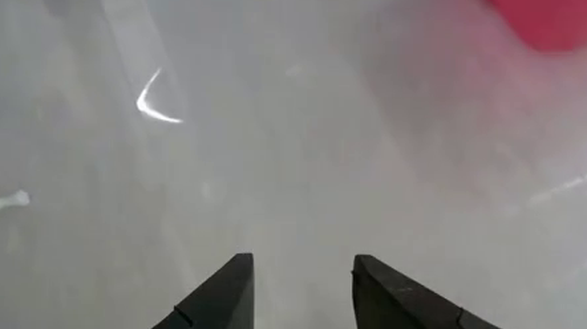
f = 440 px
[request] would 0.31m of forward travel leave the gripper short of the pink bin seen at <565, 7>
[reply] No.
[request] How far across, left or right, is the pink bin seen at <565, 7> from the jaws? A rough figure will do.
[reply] 5in to the right.
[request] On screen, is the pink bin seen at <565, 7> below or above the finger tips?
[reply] Above.
